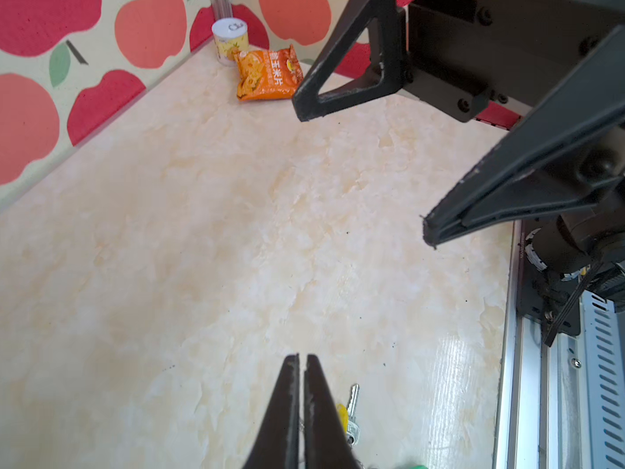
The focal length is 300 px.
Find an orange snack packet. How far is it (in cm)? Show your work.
Location: (270, 71)
Opposite edges: (239, 74), (301, 71)
Size in pixels = sqrt((301 - 239)**2 + (74 - 71)**2) = 62 px
Real size ~ 12.8 cm
Distance = focal length * real size / size in pixels = 300 * 12.8 / 62 = 61.9 cm
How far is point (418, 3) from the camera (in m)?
0.16
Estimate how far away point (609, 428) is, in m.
0.32
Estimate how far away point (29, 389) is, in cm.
32.9
